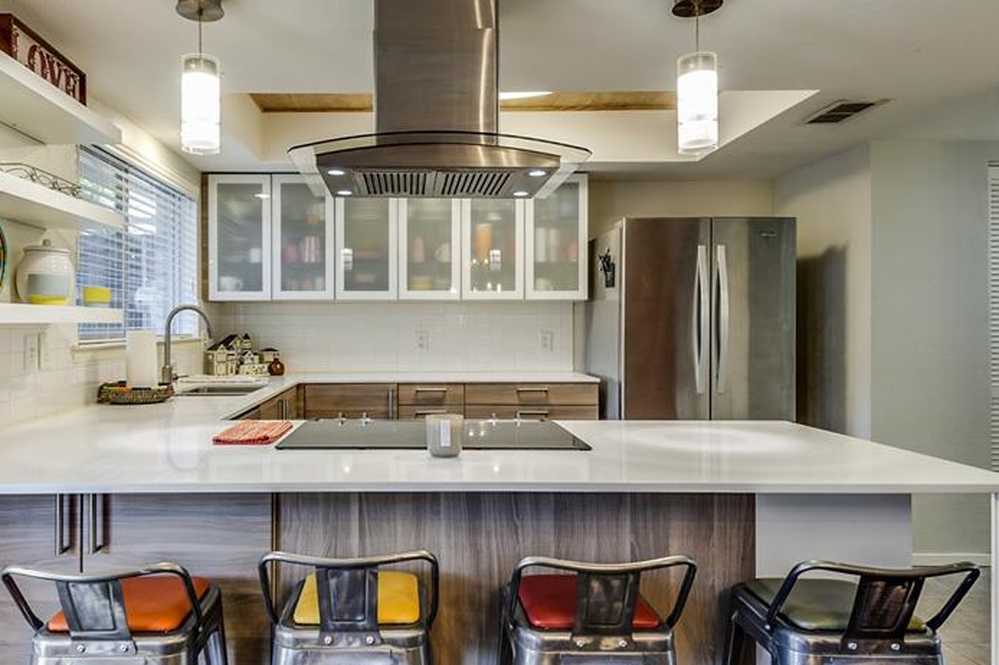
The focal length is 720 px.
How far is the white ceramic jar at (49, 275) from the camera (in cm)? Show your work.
Opposite edges: (45, 238), (45, 304)
True span ≈ 20.3 cm
Span in the image = 304 - 238 = 66 px
Depth = focal length * true span / span in the image = 720 * 20.3 / 66 = 221.5 cm
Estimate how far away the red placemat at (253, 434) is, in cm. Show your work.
Opposite edges: (218, 433), (289, 432)
True span ≈ 20.8 cm
Span in the image = sqrt((289 - 218)^2 + (433 - 432)^2) = 71 px
Depth = focal length * true span / span in the image = 720 * 20.8 / 71 = 210.9 cm
